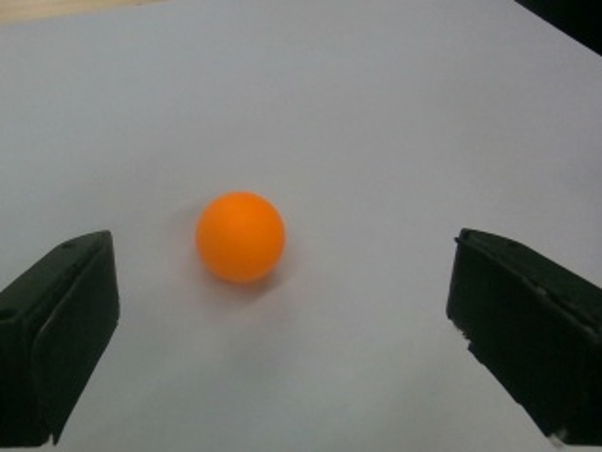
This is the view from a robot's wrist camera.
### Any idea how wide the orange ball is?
3.8cm

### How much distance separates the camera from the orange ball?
16.8cm

